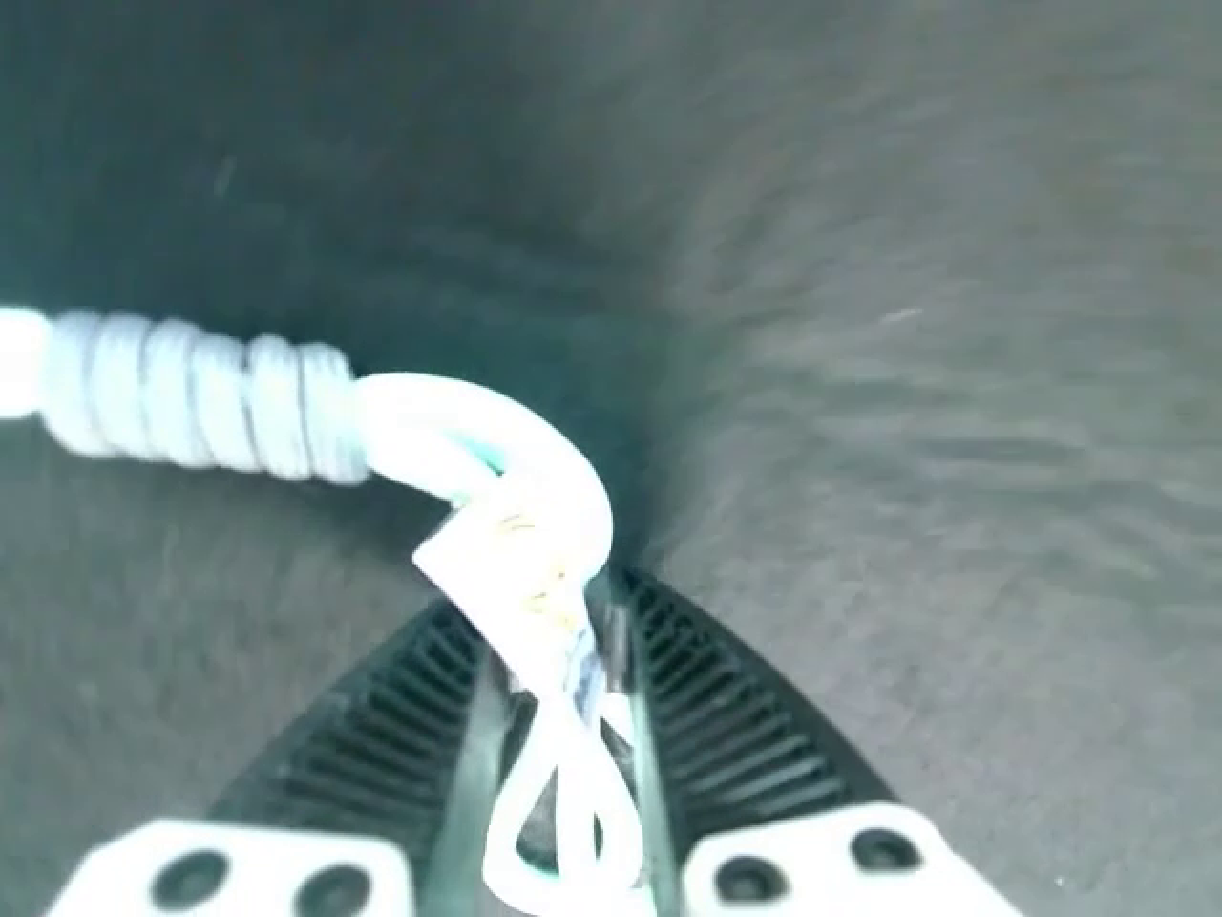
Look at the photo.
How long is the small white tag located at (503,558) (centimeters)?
2.7
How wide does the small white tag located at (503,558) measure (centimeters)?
1.8
